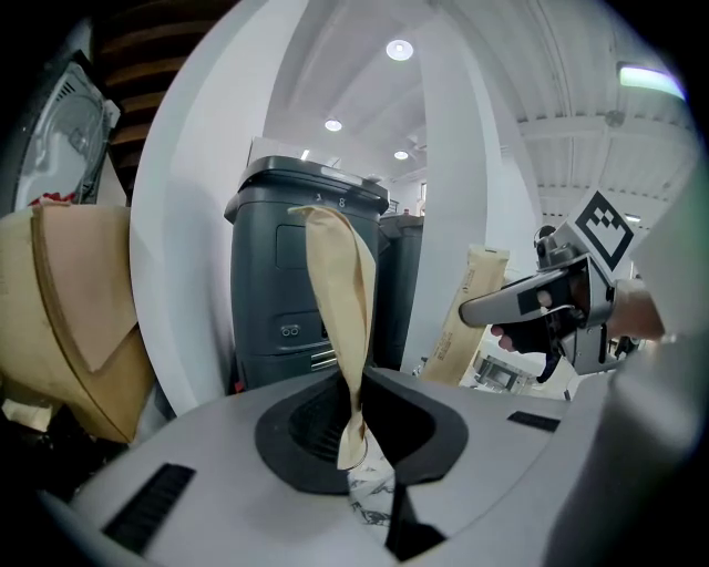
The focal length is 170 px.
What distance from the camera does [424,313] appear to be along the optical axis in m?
0.616

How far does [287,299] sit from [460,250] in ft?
1.824

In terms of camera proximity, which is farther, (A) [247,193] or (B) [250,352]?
(B) [250,352]

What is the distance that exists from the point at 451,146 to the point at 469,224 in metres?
0.307

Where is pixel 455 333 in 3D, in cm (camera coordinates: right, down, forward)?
(10.7, 5.3, 15.7)

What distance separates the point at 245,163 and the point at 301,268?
55.10 inches

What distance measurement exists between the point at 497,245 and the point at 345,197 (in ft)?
1.778

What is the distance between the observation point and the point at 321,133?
4050 mm

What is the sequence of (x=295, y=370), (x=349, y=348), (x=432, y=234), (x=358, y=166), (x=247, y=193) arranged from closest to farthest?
(x=349, y=348), (x=247, y=193), (x=295, y=370), (x=432, y=234), (x=358, y=166)

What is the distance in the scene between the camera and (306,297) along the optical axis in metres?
0.492

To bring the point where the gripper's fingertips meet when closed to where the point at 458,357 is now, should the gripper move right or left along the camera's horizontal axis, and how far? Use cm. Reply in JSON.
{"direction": "right", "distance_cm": 10.1}

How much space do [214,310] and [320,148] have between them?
236.79 inches

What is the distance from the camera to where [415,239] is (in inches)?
33.73

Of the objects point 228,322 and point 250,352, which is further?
point 228,322

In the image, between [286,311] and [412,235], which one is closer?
[286,311]

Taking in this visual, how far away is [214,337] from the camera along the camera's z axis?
1.806ft

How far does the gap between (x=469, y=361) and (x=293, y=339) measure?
0.475 m

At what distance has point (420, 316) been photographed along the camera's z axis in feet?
2.086

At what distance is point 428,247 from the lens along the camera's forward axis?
593 mm

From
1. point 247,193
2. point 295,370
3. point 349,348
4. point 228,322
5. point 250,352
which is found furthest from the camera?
point 228,322

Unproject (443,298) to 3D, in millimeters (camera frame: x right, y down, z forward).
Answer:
(312, 50, 541)

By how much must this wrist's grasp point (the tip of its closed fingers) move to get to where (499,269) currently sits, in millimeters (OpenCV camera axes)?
(149, -69, 37)

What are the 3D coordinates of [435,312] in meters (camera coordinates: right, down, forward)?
(0.299, 0.105, 0.571)

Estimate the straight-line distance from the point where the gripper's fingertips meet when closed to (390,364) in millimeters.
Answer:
978

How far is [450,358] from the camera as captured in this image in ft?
0.507

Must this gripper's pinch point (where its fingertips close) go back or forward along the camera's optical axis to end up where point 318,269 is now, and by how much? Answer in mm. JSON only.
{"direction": "back", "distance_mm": 23}

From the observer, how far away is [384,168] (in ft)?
17.868
